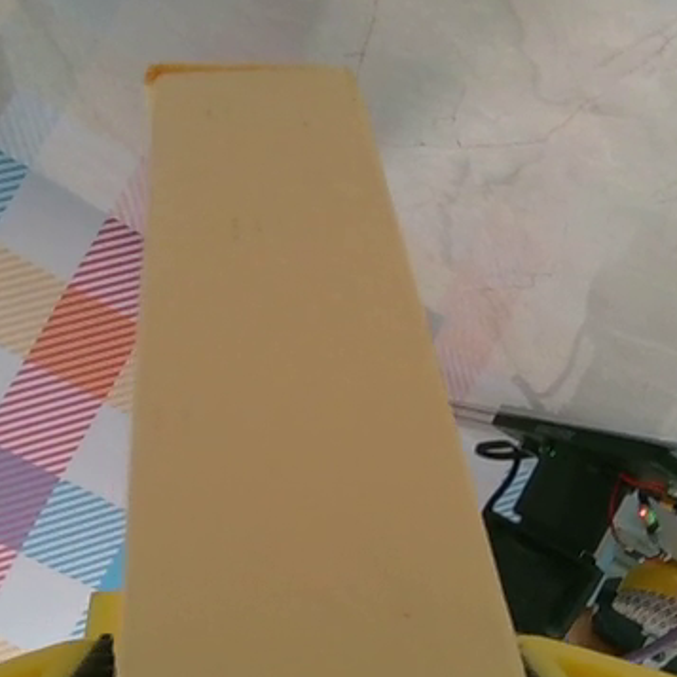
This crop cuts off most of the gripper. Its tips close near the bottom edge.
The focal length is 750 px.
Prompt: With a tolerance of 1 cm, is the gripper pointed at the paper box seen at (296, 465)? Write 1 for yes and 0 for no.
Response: 0

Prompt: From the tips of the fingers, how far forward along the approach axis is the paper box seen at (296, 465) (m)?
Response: 0.007 m.

